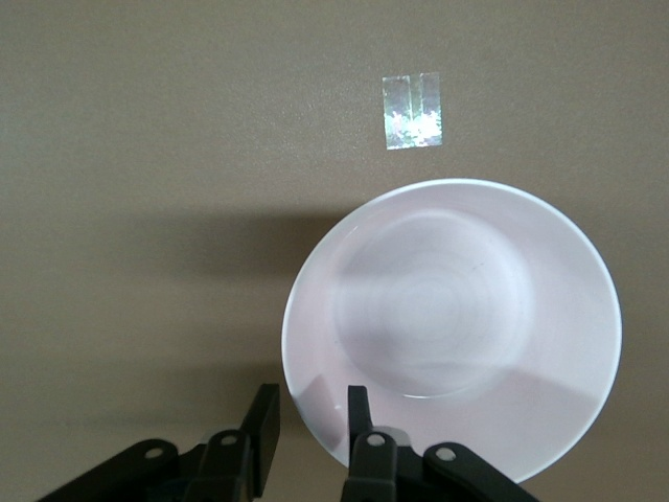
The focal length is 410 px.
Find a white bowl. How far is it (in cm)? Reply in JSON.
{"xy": [456, 297], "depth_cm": 18.7}
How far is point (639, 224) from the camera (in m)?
0.18
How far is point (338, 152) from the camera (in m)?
0.18
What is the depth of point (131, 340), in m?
0.20
